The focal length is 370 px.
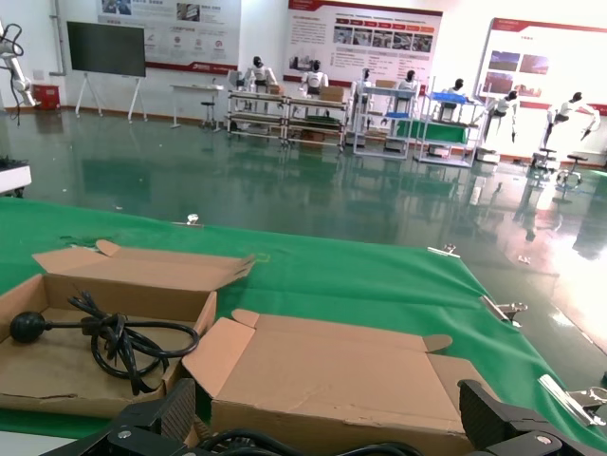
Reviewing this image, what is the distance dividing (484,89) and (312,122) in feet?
9.827

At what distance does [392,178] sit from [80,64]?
18.744ft

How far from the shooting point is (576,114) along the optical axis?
20.532 feet

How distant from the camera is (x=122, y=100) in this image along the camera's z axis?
6.734 meters

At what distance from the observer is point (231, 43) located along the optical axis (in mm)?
6512

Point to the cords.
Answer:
(247,443)

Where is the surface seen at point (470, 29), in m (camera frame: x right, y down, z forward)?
(2.782, -3.371, 6.188)

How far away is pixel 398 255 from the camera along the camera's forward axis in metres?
0.826

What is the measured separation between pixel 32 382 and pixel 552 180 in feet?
23.780

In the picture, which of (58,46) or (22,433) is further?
(58,46)

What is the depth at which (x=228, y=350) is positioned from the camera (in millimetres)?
420

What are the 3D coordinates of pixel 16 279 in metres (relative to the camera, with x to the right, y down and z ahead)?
(-0.451, 0.077, 0.574)

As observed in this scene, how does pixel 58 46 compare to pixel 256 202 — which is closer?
pixel 256 202

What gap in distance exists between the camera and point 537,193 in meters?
5.357

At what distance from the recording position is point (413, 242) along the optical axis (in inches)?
127.05

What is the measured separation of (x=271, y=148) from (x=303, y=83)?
53.80 inches

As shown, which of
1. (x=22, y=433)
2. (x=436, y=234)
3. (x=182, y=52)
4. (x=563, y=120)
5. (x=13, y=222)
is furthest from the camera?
(x=182, y=52)

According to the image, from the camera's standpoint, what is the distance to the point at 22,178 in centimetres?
266.9
